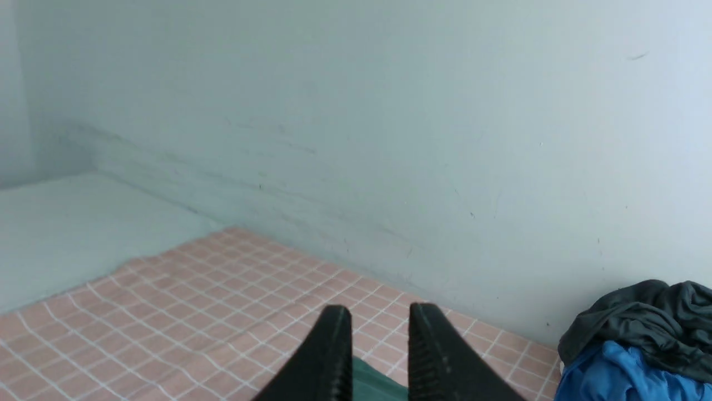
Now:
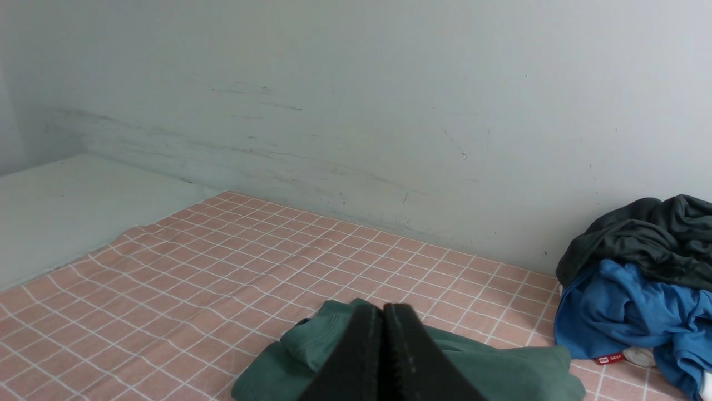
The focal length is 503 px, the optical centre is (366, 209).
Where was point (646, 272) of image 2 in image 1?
[649, 358]
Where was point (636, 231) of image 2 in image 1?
[641, 314]
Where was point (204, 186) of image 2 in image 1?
[209, 219]
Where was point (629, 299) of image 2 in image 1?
[632, 386]
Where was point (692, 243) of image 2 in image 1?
[697, 332]
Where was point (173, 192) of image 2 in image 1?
[178, 223]
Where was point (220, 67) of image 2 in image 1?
[237, 106]
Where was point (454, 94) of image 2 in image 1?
[467, 156]
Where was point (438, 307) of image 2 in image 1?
hidden
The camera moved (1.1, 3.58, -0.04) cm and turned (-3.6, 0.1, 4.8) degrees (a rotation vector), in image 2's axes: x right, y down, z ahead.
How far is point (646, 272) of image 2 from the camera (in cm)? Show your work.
In image 1: (649, 358)
Lens distortion: small
With the camera's turn undone = (649, 358) rotated by (3.6, -0.1, -4.8) degrees = (654, 301)
Disparity in y = 301 - 272 = 29 px
Pixels from centre = 301 - 209 = 92 px
Depth = (focal length * move down - pixels from centre * move ahead) / disparity = (503 * 3.58 - 92 * (-0.04)) / 29 = (1800.74 - (-3.68)) / 29 = 1804.42 / 29 = 62.2 cm
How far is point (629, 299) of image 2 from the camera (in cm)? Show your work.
In image 1: (632, 386)
Lens distortion: small
With the camera's turn undone = (632, 386) rotated by (3.6, -0.1, -4.8) degrees = (638, 329)
Disparity in y = 329 - 299 = 30 px
Pixels from centre = 329 - 209 = 120 px
Depth = (focal length * move down - pixels from centre * move ahead) / disparity = (503 * 3.58 - 120 * (-0.04)) / 30 = (1800.74 - (-4.8)) / 30 = 1805.54 / 30 = 60.2 cm
